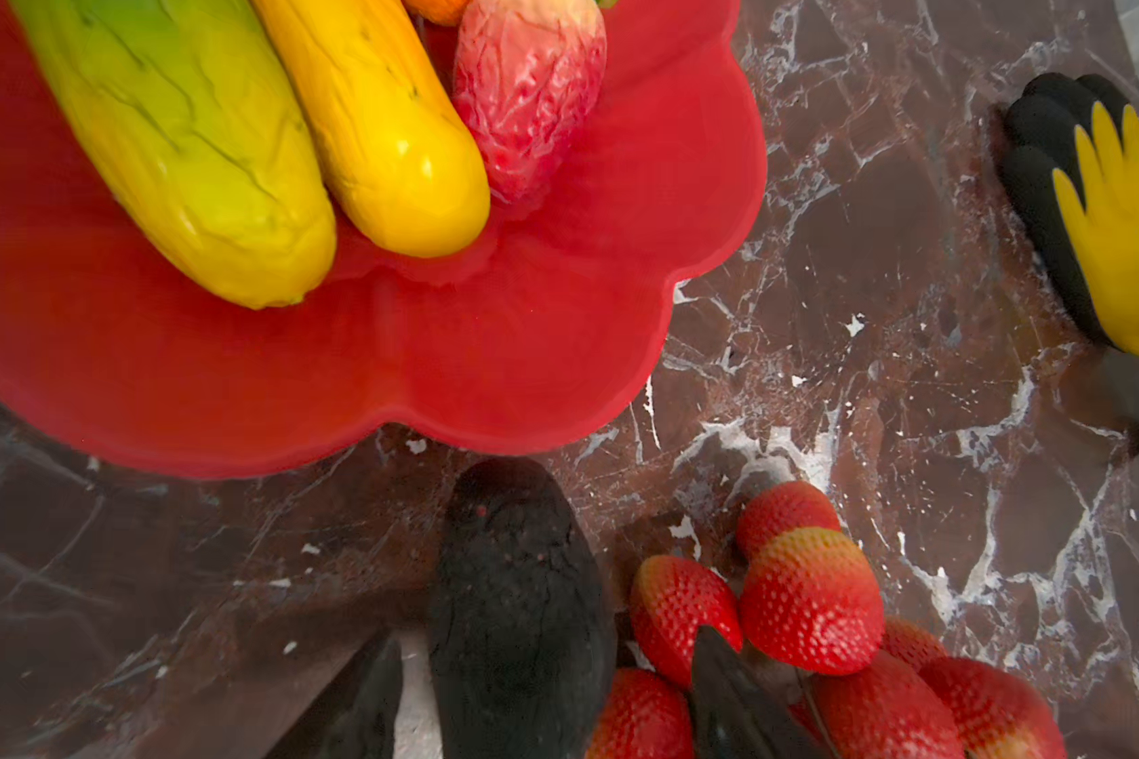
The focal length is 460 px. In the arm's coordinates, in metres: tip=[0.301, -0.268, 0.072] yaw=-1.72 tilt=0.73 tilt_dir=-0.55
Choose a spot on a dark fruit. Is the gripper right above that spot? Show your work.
Dark fruit: pixel (516, 607)
Spot straight below the gripper: (518, 634)
Offset right in the image ≈ -0.001 m
Offset up in the image ≈ 0.006 m
Image right, in the arm's axes = (cos(yaw), sin(yaw)) = (cos(-1.72), sin(-1.72)) = (-0.149, -0.989)
Image up, in the arm's axes = (-sin(yaw), cos(yaw)) = (0.989, -0.149)
Move = offset right × image right + offset up × image up = -0.001 × (-0.149, -0.989) + 0.006 × (0.989, -0.149) = (0.006, 0.000) m
Target = tip + move = (0.301, -0.268) + (0.006, 0.000) = (0.307, -0.268) m
Length of the move = √(0.006² + 0.000²) = 0.006 m
Lined up (within 0.02 m)? 0.006 < 0.02, so yes
